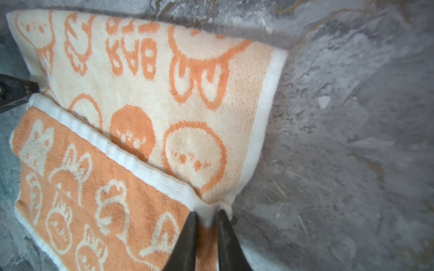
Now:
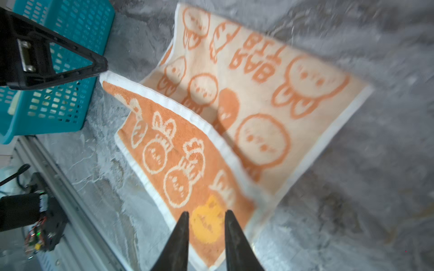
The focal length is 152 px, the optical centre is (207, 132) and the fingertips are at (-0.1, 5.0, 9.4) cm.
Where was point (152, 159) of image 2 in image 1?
[57, 235]
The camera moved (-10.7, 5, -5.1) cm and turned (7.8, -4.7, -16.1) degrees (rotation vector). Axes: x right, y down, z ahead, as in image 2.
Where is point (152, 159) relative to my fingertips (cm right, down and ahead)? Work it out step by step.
Match in image 1: (57, 235)
Lens distortion: small
Corrected for the turn = (57, 235) rotated by (-7.8, 4.7, 16.1) degrees = (44, 211)
Disparity in x = 44 - 152 = -108 px
Pixels from centre = 44 - 207 = -163 px
Depth = (focal length * move right - pixels from centre * move ahead) / disparity = (152 * (-10.7) - (-163) * (-5.1)) / (-108) = (-1626.4 - 831.3) / (-108) = -2457.7 / (-108) = 22.8 cm
Right of the camera ~ -8.1 cm
Down from the camera ~ 3.7 cm
Offset = (right, down, depth) - fingertips = (-8.1, 3.7, 22.8) - (-0.1, 5.0, 9.4) = (-8.0, -1.3, 13.4) cm
Between the fingers? no
